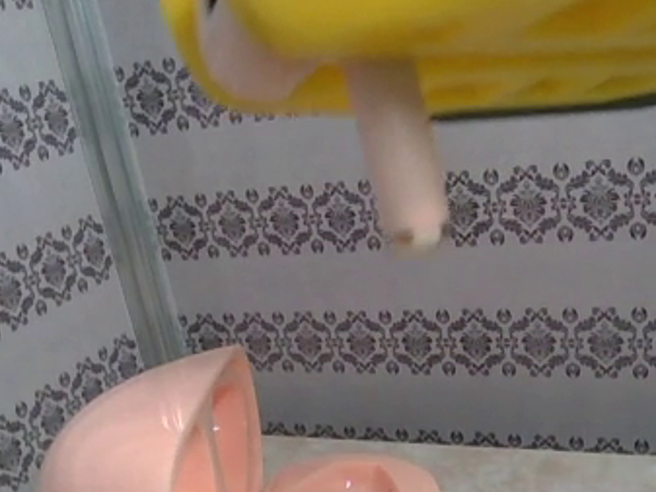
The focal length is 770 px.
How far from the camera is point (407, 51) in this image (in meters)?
0.064

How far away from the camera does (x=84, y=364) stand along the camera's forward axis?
772 millimetres

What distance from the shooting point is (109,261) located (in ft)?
2.683

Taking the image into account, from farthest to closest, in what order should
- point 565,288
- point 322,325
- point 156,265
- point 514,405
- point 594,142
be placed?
point 156,265 > point 322,325 > point 514,405 > point 565,288 > point 594,142

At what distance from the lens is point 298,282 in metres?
0.782

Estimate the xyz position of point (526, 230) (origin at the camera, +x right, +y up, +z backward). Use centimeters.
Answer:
(17.5, 1.3, -67.4)

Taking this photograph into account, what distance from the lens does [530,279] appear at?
0.687 meters

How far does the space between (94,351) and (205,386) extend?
0.753 meters

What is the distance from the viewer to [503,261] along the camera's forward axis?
69.1 cm

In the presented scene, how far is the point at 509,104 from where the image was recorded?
0.091m

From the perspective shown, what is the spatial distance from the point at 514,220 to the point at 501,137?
74 mm

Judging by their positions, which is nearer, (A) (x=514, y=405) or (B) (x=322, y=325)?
(A) (x=514, y=405)

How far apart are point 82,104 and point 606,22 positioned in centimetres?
77.8

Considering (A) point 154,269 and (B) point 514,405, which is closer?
(B) point 514,405

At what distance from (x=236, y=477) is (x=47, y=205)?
71.5 centimetres

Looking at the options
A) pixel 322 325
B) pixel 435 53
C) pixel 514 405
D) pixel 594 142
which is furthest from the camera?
pixel 322 325

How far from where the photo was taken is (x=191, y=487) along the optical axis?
0.067 m

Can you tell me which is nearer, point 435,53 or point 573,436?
point 435,53

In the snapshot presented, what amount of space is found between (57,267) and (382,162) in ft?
2.407

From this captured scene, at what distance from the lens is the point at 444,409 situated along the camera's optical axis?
2.497 ft

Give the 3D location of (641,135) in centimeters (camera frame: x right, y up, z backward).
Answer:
(25.0, 8.8, -61.4)

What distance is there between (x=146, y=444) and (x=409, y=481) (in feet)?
0.126

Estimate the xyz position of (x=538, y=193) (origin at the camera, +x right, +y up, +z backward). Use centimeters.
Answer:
(18.0, 4.4, -66.0)
